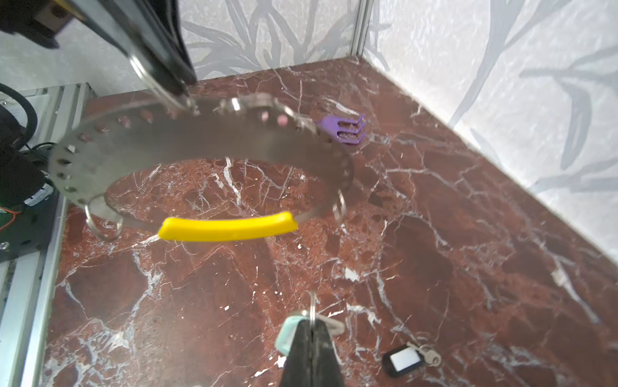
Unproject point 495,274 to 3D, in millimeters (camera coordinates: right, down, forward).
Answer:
(258, 105, 320)

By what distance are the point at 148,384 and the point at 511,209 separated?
0.549 metres

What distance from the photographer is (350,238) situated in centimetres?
33.8

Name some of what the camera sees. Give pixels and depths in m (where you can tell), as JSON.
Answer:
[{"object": "loose rings", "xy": [104, 222]}, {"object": "keyring", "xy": [201, 142]}, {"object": "tabletop", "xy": [451, 240], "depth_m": 0.348}, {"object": "black-tagged key", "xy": [405, 359], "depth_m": 0.249}, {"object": "yellow sleeve", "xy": [226, 227]}, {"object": "keys", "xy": [335, 326]}]

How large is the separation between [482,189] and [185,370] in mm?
503

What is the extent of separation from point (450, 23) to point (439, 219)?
16.05 inches

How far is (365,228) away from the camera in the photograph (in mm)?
350

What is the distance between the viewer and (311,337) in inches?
3.11

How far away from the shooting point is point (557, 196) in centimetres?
41.5

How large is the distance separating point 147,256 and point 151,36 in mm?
309

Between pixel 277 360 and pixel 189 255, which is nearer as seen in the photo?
pixel 277 360

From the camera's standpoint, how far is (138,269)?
293 mm

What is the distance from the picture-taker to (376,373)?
244 mm

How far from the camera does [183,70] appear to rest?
81 mm

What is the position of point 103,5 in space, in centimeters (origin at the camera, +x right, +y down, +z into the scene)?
(-6.0, -5.2, 6.9)

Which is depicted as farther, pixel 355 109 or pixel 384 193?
pixel 355 109

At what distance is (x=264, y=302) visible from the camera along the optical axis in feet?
0.914

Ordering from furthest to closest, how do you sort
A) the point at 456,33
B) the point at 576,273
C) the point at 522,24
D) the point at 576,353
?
the point at 456,33 > the point at 522,24 > the point at 576,273 > the point at 576,353
